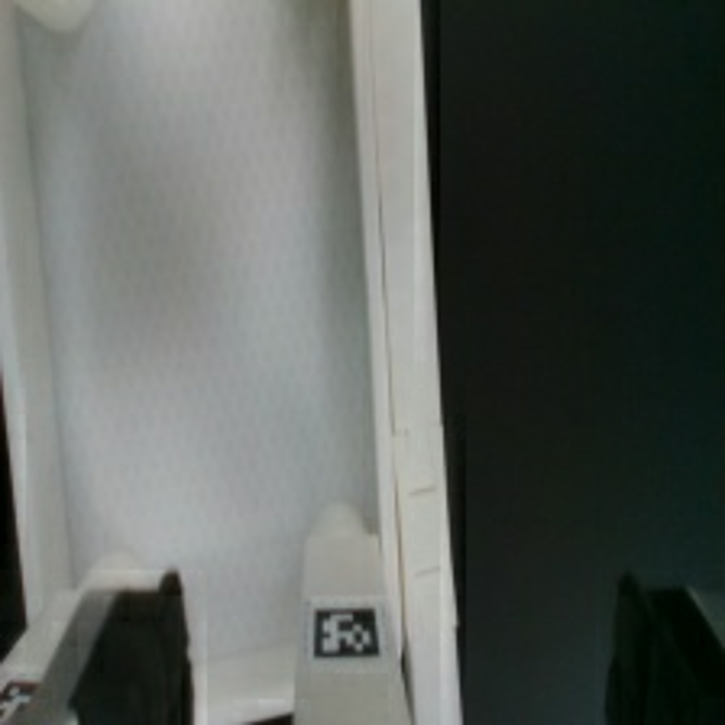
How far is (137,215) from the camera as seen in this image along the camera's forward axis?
23.0 centimetres

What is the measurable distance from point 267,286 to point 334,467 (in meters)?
0.058

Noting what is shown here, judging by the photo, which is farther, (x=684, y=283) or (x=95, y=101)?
(x=684, y=283)

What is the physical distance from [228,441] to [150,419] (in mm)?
36

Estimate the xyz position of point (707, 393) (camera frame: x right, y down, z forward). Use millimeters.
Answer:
(172, 10, 259)

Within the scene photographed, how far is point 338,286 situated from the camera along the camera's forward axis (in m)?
0.240

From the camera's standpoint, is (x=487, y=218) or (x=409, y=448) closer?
(x=409, y=448)

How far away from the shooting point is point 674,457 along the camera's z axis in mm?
260

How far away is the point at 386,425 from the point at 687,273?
159mm

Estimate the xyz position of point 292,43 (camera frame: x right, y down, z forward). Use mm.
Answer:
(-34, -79, 230)

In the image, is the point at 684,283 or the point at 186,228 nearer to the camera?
the point at 186,228

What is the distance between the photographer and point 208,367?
238 mm

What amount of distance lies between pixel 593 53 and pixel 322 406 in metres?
0.159

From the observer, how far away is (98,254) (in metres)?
0.230

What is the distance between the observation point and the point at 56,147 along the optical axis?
224mm

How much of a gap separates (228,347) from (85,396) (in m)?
0.065

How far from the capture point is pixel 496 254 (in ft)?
0.804

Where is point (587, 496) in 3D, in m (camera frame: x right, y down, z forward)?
(0.111, 0.040, 0.258)

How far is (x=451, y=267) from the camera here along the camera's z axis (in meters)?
0.244

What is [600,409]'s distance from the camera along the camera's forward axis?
25.5 centimetres

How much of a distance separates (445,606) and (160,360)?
0.143 m
